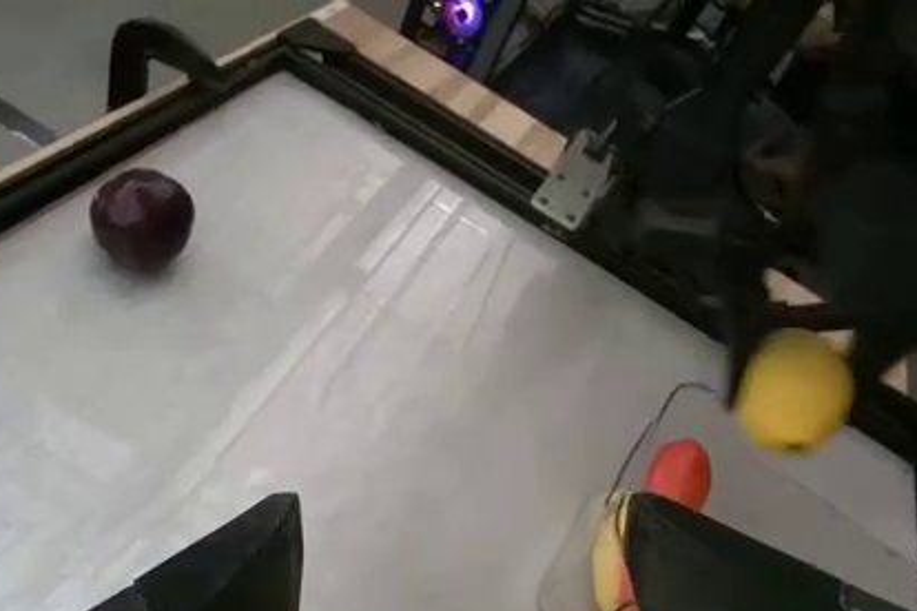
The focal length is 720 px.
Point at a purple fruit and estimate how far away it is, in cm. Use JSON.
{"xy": [142, 209], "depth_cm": 46.6}
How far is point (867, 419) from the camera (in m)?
0.682
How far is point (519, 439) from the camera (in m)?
0.530
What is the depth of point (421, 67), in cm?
79.7
